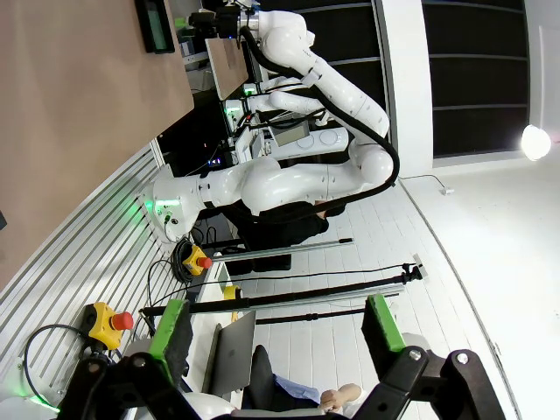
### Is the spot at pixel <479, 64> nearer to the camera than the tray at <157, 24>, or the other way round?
The tray at <157, 24>.

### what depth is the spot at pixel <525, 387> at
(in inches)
68.8 in.

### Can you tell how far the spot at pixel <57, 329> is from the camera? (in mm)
471 mm.

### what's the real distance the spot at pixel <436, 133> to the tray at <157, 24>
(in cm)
523.4 cm.

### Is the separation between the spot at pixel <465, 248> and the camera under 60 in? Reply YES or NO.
NO.

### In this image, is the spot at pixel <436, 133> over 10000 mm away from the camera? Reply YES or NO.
NO.

